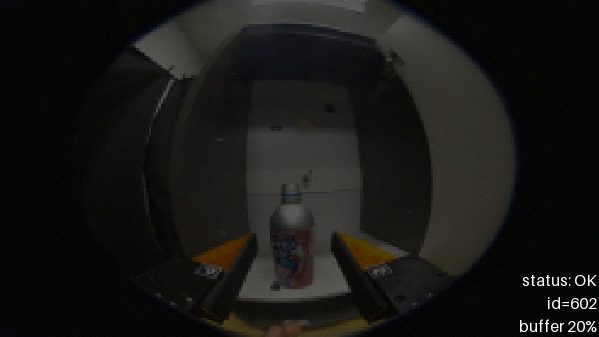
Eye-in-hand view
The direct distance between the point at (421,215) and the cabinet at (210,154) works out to 365 mm.
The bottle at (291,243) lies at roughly 160 mm from the camera.
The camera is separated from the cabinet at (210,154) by 182 mm.
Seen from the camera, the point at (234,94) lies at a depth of 258 mm.
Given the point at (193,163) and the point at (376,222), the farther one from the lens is the point at (376,222).
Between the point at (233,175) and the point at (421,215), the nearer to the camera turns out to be the point at (421,215).
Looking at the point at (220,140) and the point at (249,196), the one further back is the point at (249,196).
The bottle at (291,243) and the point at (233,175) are 197 mm apart.
